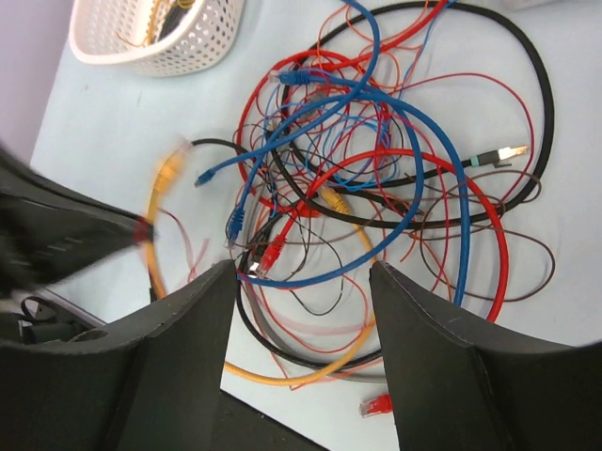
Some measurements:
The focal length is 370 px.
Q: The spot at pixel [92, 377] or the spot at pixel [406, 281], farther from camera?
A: the spot at pixel [406, 281]
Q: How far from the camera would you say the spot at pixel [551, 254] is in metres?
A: about 0.263 m
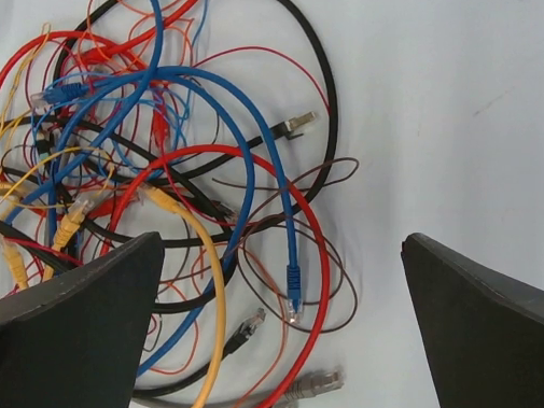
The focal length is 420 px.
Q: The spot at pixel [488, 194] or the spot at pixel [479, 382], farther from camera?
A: the spot at pixel [488, 194]
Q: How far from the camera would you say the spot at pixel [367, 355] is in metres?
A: about 0.298 m
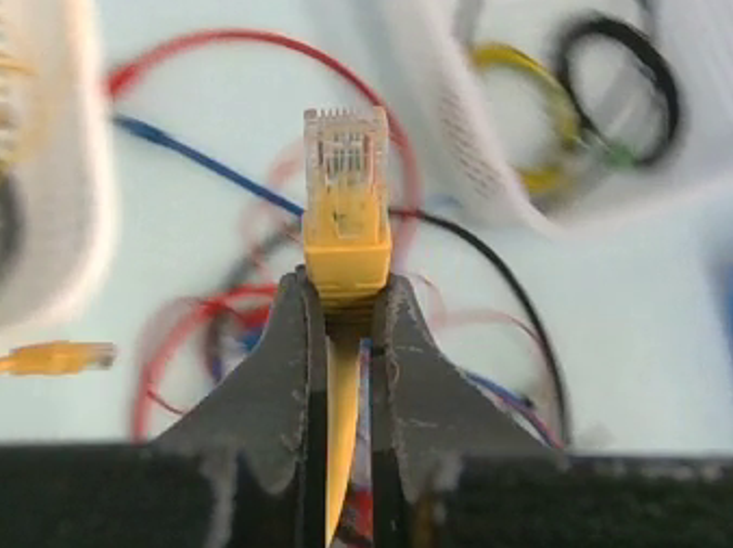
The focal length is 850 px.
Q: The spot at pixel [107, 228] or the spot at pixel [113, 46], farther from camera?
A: the spot at pixel [113, 46]
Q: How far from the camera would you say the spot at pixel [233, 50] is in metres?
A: about 0.580 m
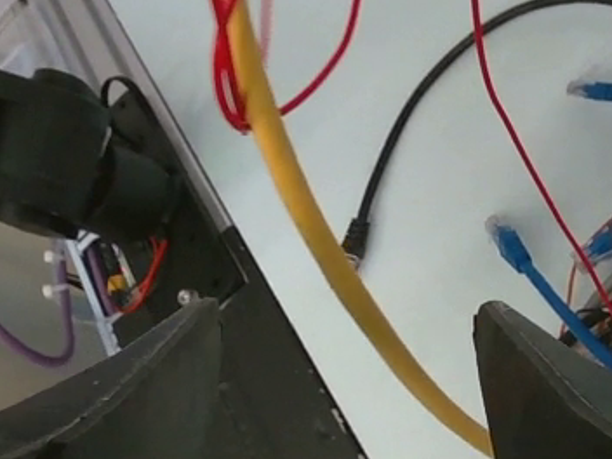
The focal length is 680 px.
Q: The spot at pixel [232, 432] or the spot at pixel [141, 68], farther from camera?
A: the spot at pixel [141, 68]
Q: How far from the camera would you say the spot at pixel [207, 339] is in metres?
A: about 0.134 m
